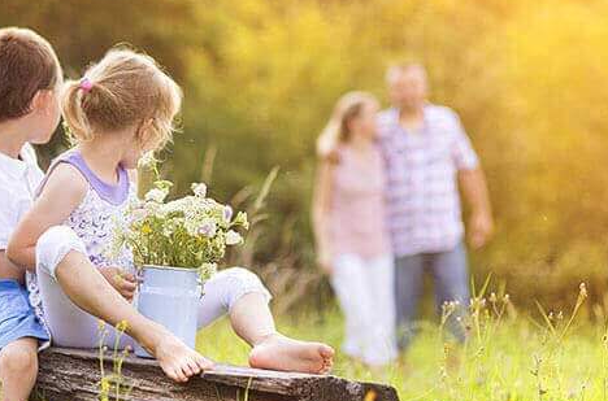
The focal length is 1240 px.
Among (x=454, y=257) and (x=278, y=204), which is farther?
(x=278, y=204)

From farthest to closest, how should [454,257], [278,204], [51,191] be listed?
[278,204]
[454,257]
[51,191]

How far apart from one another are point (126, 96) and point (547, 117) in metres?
9.48

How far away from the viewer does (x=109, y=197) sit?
3753 millimetres

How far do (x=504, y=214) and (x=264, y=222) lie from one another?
2583 millimetres

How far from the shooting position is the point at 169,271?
346 centimetres

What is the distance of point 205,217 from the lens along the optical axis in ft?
11.3

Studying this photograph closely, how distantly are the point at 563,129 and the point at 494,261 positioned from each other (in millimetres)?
1606

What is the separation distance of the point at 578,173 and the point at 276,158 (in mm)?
3064

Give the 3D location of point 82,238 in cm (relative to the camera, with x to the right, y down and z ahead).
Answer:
(-67, 11, 370)

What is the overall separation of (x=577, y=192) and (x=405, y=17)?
2531mm

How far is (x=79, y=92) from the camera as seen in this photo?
373 centimetres

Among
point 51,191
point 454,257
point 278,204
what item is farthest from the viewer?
point 278,204

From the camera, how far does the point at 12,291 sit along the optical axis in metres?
3.71

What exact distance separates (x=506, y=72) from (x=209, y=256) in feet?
30.0

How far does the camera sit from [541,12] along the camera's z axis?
13510mm

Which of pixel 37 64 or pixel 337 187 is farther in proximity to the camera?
pixel 337 187

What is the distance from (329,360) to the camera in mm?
3271

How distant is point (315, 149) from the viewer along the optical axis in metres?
12.5

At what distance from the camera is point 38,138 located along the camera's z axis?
4.01m

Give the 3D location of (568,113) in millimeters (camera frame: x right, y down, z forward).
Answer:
(2675, -881, 12730)

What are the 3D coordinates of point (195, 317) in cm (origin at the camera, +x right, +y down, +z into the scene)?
(-31, 33, 349)

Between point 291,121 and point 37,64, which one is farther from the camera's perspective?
point 291,121
